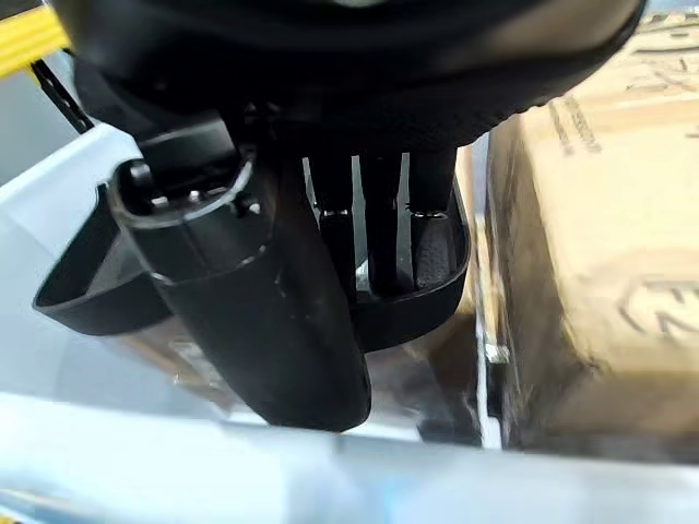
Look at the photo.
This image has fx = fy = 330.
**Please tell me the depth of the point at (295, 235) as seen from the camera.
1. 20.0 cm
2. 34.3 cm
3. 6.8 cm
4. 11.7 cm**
3

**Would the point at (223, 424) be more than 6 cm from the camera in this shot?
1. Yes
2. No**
1

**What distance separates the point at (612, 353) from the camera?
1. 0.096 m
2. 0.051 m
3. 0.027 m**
1

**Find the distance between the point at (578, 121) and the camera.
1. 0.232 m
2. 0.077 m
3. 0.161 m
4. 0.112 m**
3

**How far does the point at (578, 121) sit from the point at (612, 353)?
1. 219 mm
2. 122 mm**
2

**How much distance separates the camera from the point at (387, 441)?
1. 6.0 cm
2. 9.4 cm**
2

